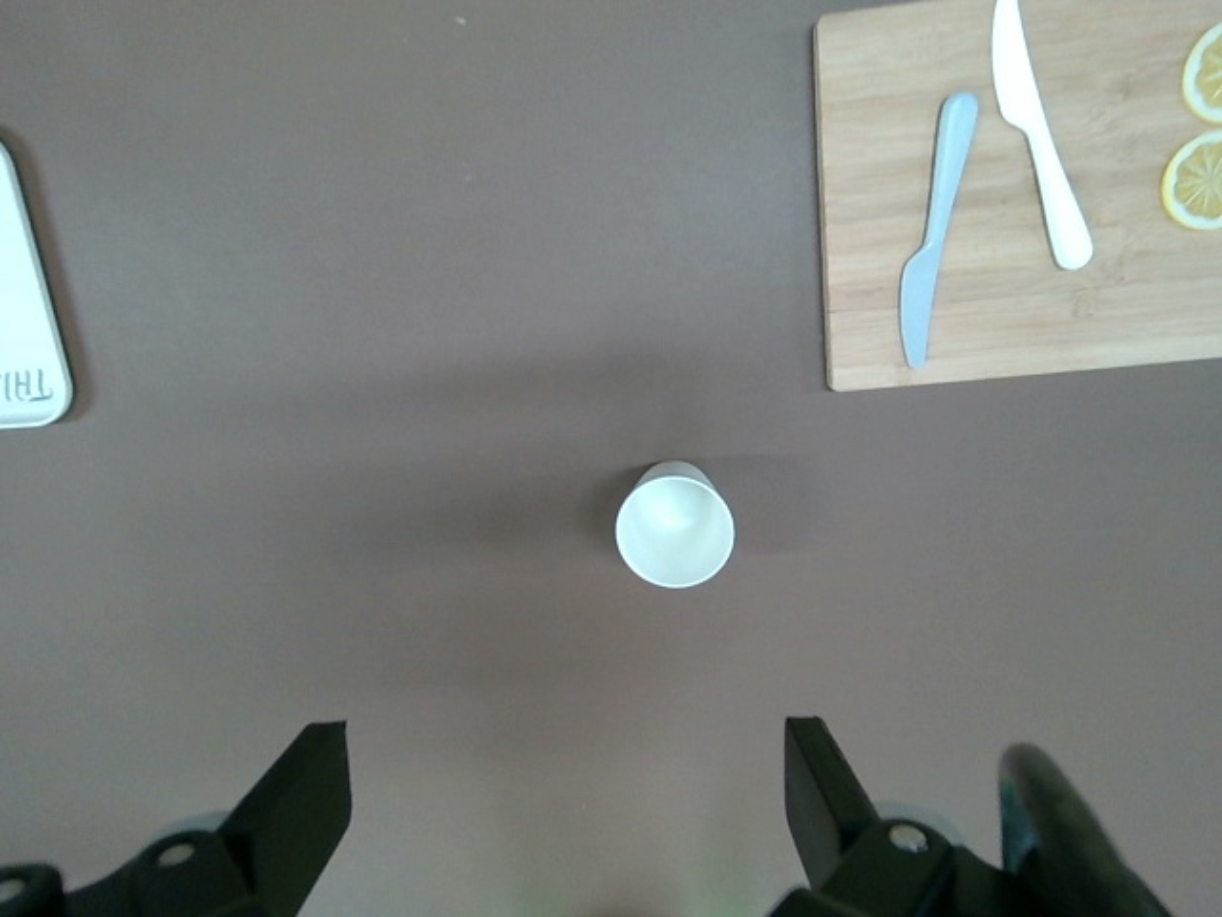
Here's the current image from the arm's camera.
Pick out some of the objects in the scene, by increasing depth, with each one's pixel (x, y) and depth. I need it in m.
- wooden cutting board: [1108, 73], 0.462 m
- white knife: [1014, 83], 0.466 m
- light blue knife: [957, 121], 0.473 m
- white cup: [674, 530], 0.536 m

